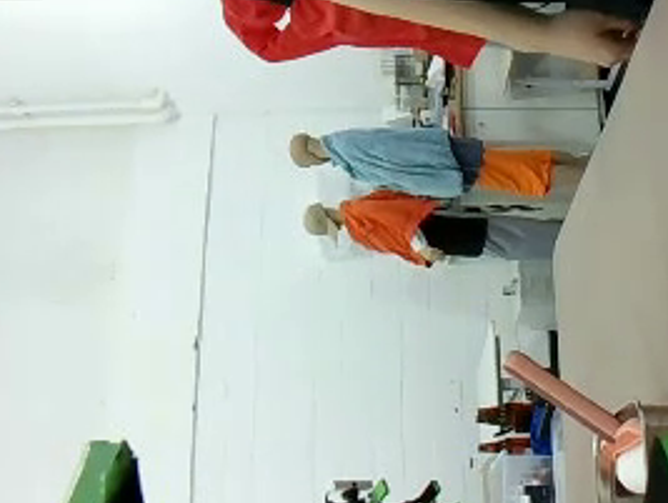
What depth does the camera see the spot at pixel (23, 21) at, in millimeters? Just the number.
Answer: 4810
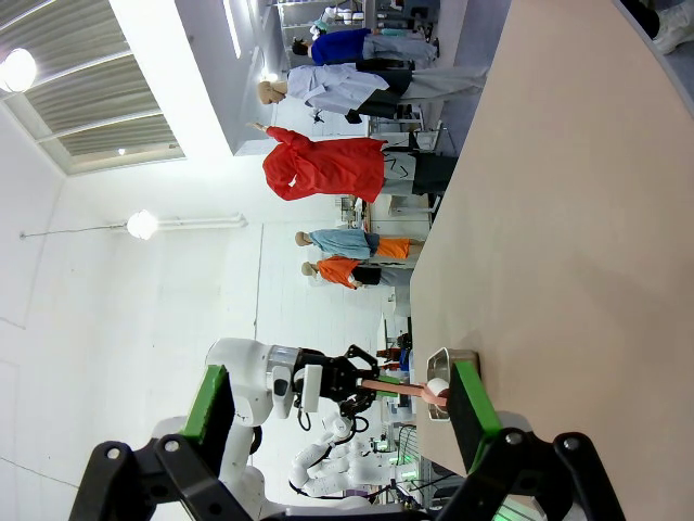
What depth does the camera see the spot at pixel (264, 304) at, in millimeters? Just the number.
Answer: 5063
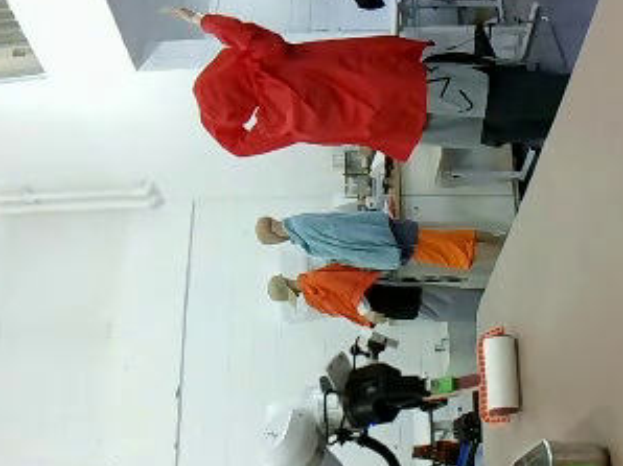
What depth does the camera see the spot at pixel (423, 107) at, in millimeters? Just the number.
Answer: 2894
